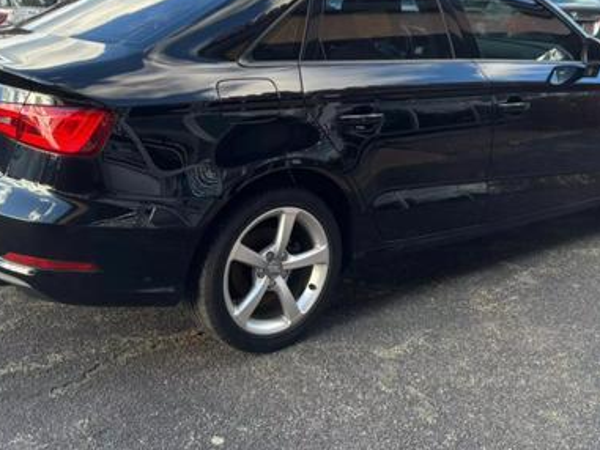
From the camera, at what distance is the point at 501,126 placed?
12.5 feet

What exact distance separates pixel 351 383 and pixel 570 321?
1.24 meters

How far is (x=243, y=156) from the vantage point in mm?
2885

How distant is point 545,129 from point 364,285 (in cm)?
126

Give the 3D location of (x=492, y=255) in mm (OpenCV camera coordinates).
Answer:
(1111, 174, 4492)

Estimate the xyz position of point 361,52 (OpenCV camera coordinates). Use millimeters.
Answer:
(267, -750, 3301)

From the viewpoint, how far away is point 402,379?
3124 mm

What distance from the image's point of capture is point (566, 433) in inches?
111

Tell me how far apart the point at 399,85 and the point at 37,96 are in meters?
1.54

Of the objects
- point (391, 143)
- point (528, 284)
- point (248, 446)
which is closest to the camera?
point (248, 446)

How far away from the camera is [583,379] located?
317cm

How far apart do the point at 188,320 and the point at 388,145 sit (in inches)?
47.2

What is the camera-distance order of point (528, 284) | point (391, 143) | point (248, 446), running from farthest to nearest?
point (528, 284) > point (391, 143) > point (248, 446)

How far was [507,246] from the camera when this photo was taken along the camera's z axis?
183 inches

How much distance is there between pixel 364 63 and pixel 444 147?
602 mm

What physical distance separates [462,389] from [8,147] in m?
1.95

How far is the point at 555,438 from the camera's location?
2.78 m

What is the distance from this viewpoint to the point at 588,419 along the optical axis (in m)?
2.90

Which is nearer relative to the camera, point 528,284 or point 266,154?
point 266,154

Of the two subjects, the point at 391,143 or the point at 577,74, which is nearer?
the point at 391,143

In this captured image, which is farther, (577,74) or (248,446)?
(577,74)

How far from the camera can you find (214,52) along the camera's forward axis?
9.54ft

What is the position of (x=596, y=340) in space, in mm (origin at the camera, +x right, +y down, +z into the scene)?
(1324, 514, 3509)
